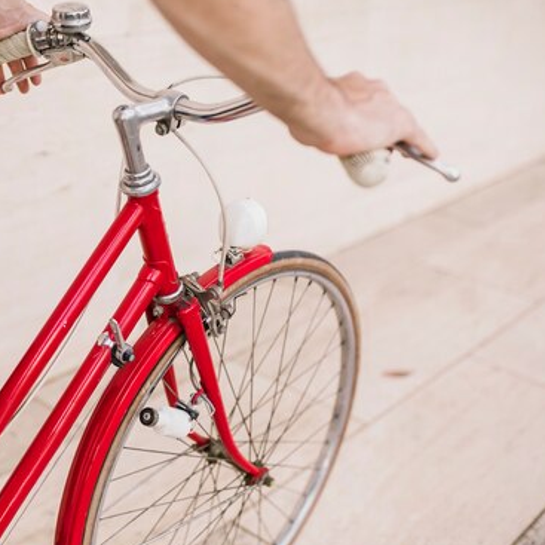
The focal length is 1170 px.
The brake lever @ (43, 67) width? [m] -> Roughly 0.020 meters.
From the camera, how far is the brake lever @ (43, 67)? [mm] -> Roughly 1413 millimeters.
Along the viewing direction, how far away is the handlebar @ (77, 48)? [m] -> Roughly 1.341 meters.
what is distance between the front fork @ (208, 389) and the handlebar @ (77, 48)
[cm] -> Roughly 47.8 centimeters.
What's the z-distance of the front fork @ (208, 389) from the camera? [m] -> Roughly 1.530 meters.
